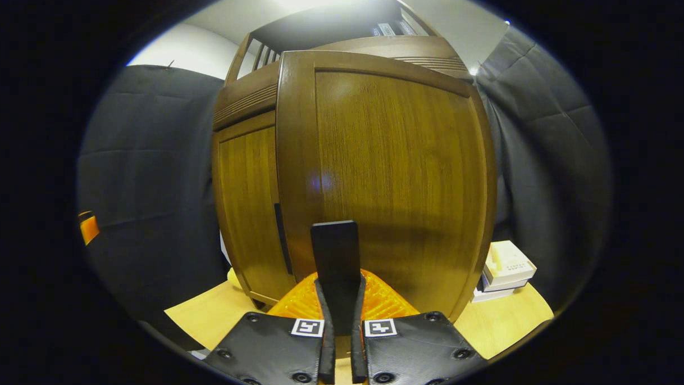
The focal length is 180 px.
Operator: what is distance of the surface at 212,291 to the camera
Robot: About 44.6 cm.
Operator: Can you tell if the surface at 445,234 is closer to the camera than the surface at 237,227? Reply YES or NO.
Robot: YES
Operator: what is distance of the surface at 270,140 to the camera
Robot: About 29.6 cm from the camera.
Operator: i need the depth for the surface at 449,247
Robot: About 17.9 cm.
